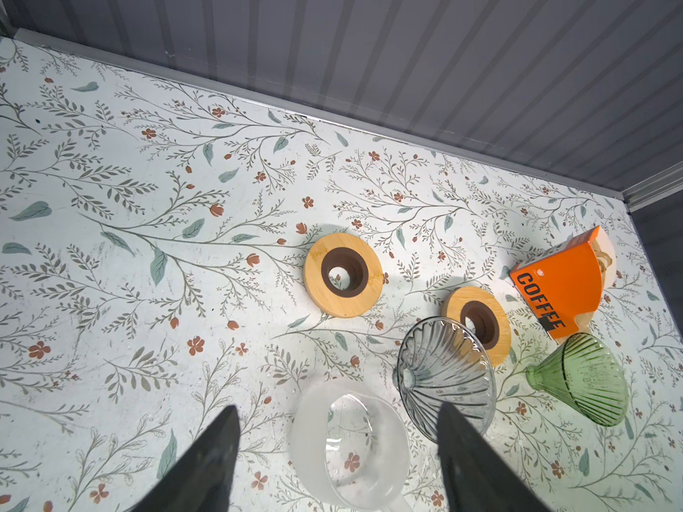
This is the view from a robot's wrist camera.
Input: How far would I have to move to get from point [540, 180] to point [364, 110] in a straight line? (in millimeters)
Output: 383
Input: Does point [254, 150] appear deeper in the image than point [520, 207]?
Output: no
Input: Judge whether point [364, 110] lies more than 230 mm away from the camera.
Output: yes
Input: Which is closer to the camera if you compare point [540, 180] and point [515, 309]?
Output: point [515, 309]
Input: With point [497, 68] as zero, what's the depth of point [536, 140]? (in millimeters)
Output: 128
Input: Measure point [497, 68] to point [515, 309], straight line. (in millimeters)
Output: 342
Input: What's the straight distance from point [254, 150] over to point [536, 140]? (in millimeters)
Output: 528
